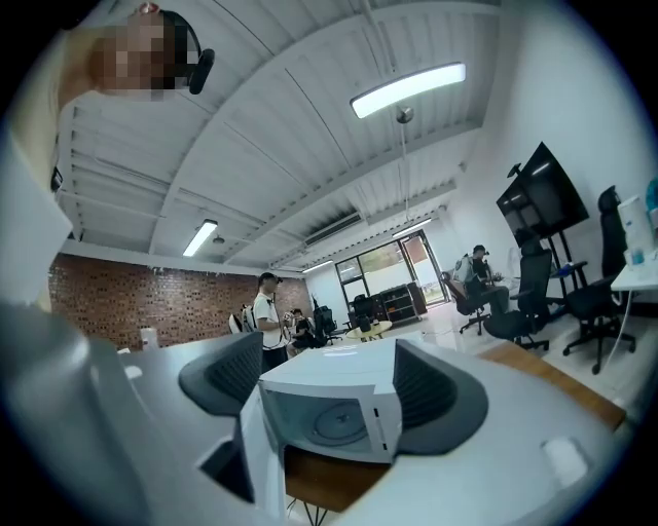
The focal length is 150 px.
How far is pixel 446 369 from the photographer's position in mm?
44
